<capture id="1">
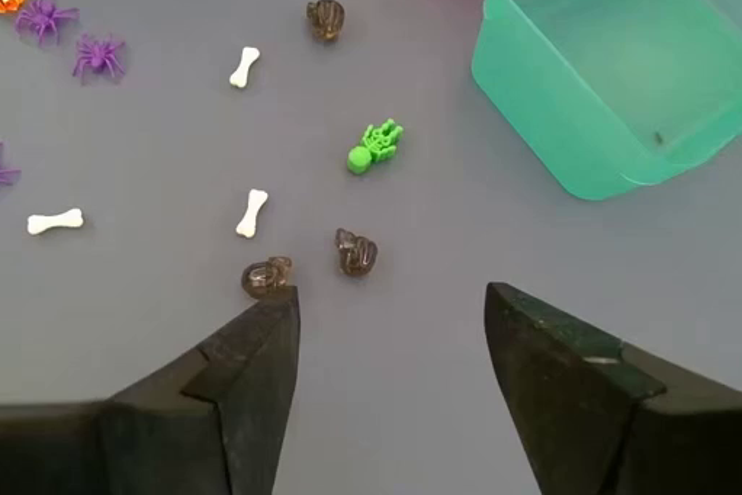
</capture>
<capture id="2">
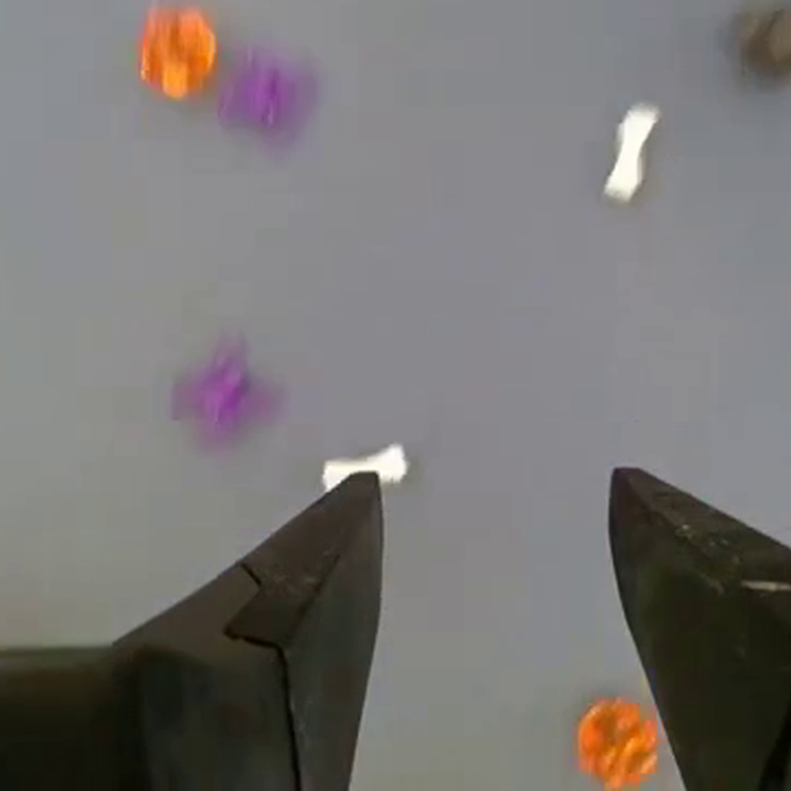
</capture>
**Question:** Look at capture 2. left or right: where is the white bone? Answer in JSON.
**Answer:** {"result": "right"}

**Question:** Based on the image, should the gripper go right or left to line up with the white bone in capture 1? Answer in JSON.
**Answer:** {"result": "left"}

